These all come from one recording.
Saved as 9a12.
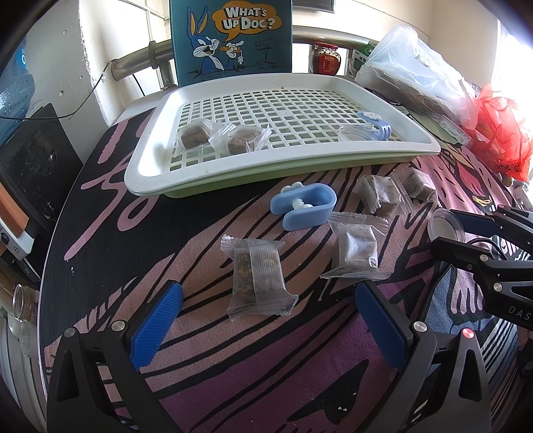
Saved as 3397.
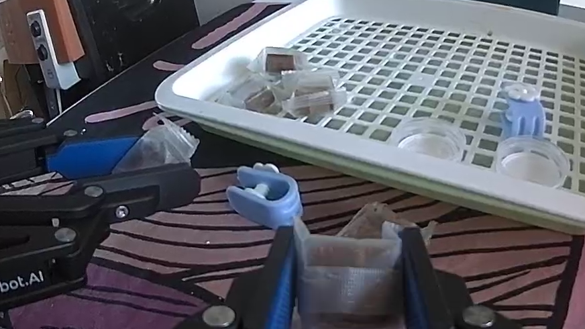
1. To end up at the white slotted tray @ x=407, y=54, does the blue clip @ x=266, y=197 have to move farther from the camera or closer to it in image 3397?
farther
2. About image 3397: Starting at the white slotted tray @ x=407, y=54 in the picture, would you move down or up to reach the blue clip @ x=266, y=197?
down
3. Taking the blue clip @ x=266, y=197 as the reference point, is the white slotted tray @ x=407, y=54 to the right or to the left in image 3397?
right
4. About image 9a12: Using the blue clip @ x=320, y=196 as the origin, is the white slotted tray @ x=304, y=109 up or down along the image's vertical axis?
up
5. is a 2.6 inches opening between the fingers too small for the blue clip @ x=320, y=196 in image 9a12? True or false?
false
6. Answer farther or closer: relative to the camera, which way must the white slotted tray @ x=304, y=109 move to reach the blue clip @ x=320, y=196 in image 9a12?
closer
